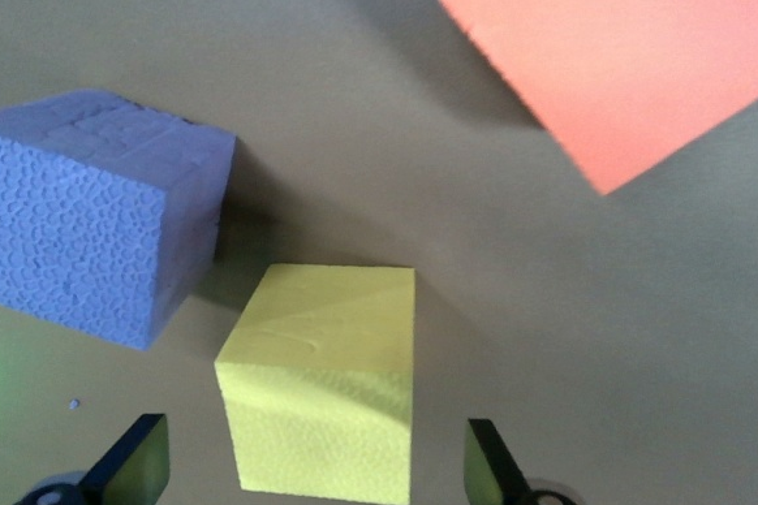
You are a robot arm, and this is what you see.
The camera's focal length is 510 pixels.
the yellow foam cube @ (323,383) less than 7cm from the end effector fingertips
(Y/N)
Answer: Y
